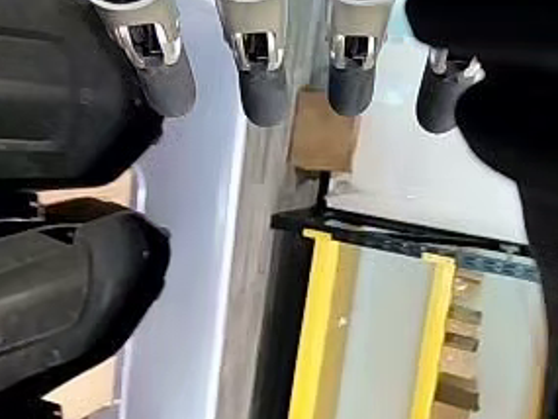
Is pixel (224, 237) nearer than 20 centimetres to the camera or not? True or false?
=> False
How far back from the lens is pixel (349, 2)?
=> 14.2 centimetres
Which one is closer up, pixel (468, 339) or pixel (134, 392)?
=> Pixel (134, 392)
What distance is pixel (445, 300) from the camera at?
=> 140.5 centimetres
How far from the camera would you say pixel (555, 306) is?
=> 6.4 centimetres
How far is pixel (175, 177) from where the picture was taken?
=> 50.5 centimetres
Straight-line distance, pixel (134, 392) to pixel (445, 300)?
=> 101.0 centimetres
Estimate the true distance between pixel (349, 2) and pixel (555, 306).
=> 9.7 centimetres
